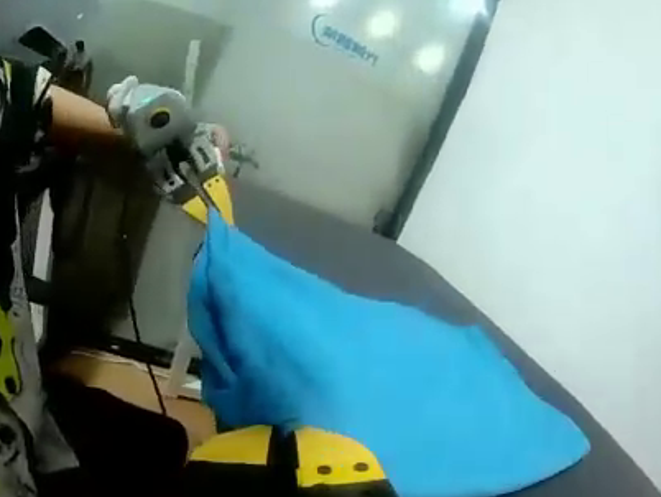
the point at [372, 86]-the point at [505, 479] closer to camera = the point at [505, 479]
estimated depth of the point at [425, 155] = 47 inches
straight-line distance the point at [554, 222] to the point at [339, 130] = 28 inches
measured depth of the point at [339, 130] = 43 inches
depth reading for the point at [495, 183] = 36 inches
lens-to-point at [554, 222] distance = 28 inches
